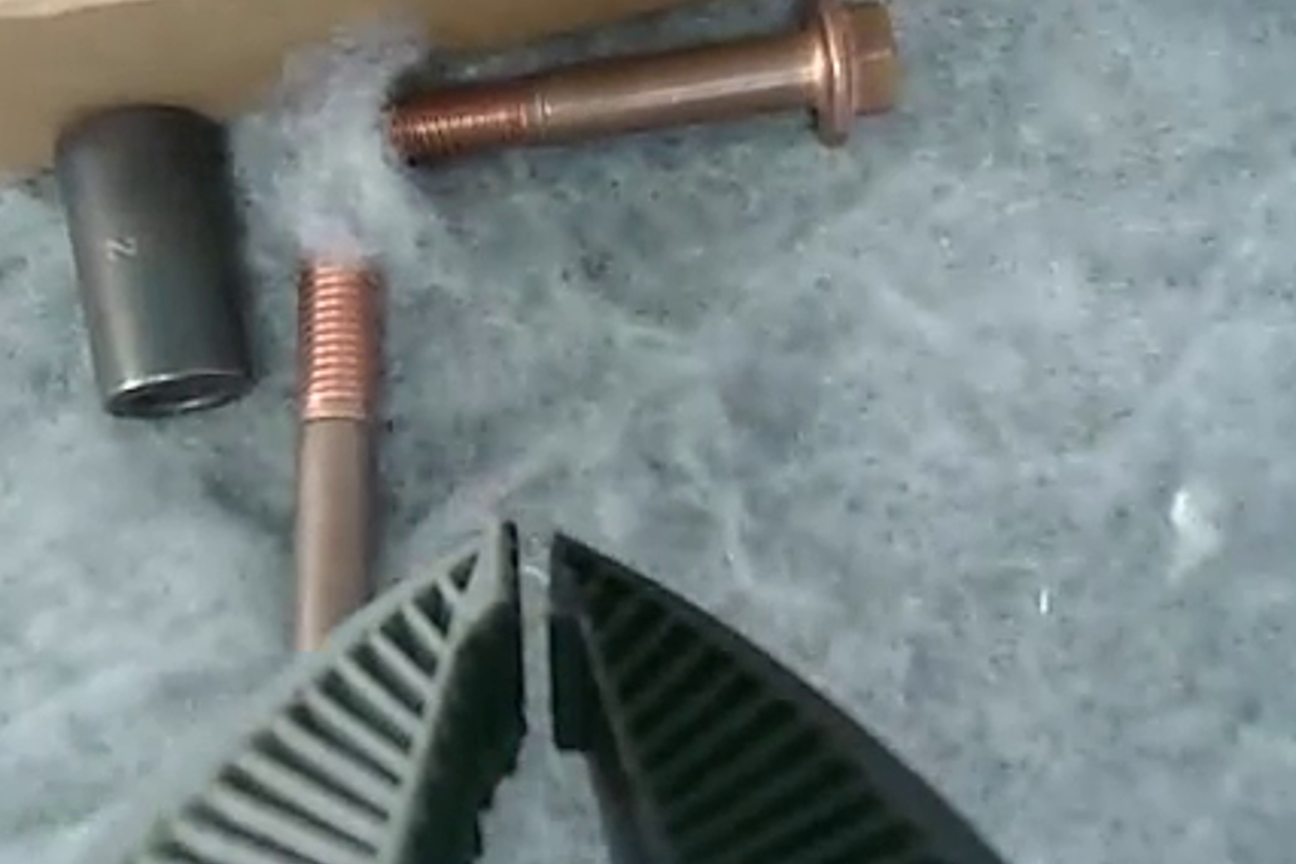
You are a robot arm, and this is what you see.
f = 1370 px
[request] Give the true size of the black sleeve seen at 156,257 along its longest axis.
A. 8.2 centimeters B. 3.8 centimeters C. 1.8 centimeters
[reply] B
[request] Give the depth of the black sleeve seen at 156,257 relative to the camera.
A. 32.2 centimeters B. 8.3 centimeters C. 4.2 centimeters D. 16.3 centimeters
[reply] D
